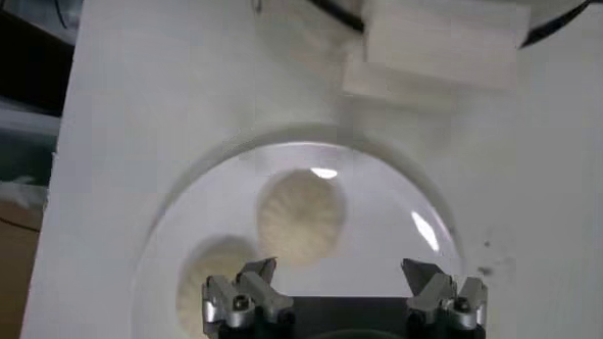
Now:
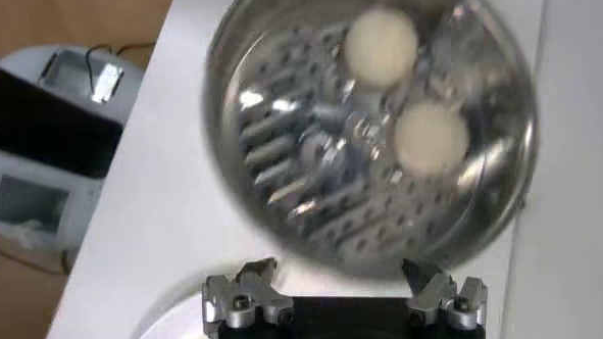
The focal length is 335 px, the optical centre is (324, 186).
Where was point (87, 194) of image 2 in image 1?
hidden
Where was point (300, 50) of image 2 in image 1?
out of view
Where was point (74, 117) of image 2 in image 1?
[47, 44]
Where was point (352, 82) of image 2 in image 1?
out of view
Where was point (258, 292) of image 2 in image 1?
on the gripper
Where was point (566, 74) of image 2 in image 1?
out of view
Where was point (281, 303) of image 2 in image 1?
on the gripper
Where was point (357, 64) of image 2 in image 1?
out of view
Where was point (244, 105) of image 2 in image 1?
out of view
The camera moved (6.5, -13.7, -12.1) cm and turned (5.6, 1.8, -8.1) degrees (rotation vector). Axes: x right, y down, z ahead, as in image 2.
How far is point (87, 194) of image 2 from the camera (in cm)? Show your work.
Match in image 1: hidden, so can't triangulate
Depth by eye ~ 89.3 cm
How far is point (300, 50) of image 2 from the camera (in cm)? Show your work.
Match in image 1: out of view, so can't triangulate
Depth by eye ~ 35.4 cm
